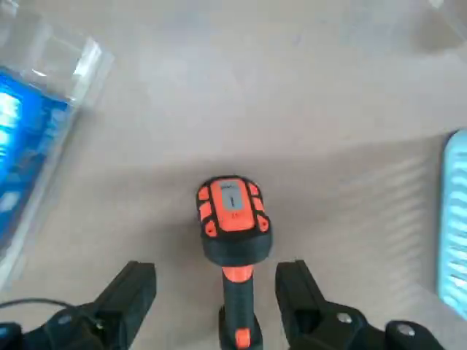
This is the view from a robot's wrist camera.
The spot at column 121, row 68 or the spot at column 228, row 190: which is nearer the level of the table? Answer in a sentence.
The spot at column 121, row 68 is lower.
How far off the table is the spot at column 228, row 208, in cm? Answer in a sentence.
It's 6 cm up.
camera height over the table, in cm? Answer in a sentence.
It's 32 cm up.
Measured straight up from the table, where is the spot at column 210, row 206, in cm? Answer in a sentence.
It's 5 cm up.
